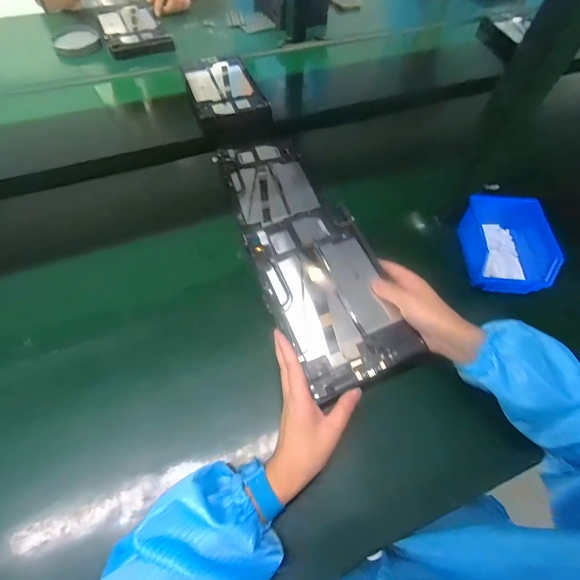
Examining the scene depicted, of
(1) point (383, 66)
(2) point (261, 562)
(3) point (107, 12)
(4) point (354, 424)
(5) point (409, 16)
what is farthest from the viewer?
(1) point (383, 66)

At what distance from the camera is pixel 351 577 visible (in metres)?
0.324

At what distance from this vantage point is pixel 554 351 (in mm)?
347

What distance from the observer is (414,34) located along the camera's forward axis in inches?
51.70

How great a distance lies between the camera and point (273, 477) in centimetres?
32.7

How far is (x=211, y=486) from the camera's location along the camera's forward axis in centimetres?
32.6

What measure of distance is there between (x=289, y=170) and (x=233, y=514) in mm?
527

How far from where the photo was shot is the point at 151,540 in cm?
28.5

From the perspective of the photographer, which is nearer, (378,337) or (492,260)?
(378,337)

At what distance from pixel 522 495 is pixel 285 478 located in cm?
32.3

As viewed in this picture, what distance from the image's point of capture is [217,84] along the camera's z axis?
29.32 inches

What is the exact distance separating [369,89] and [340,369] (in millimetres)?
1656

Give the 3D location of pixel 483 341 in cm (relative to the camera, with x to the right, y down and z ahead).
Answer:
(21.0, 5.6, 34.9)

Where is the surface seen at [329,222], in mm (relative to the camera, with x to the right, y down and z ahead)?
(57, -98, 466)

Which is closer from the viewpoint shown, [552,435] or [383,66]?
[552,435]

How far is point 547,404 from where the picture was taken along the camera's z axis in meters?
0.330

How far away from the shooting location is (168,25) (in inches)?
37.82

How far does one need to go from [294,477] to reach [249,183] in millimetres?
470

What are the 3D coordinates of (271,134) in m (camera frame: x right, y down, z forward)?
(-0.043, -0.353, 0.731)

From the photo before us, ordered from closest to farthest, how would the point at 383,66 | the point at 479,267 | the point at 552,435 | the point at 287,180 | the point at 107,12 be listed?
the point at 552,435 → the point at 479,267 → the point at 287,180 → the point at 107,12 → the point at 383,66

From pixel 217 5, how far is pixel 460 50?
0.956 meters

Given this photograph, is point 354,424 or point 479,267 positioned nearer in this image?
point 354,424

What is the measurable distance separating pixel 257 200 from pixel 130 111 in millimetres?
861
